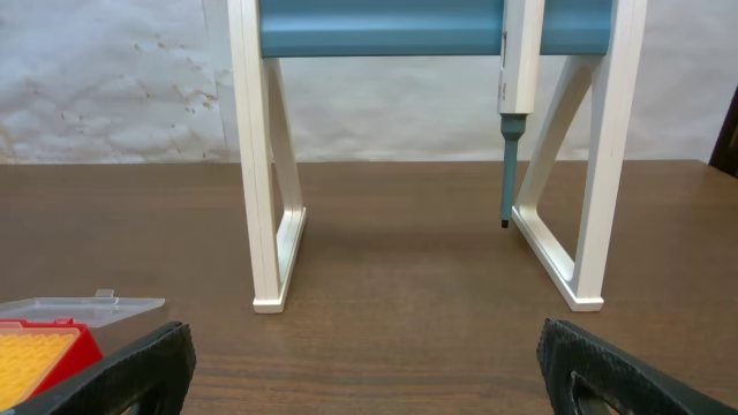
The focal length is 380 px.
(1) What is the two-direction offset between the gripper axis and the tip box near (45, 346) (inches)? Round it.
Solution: Left by 8 inches, down by 5 inches.
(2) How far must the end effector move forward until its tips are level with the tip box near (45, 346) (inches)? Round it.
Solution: 4 inches.
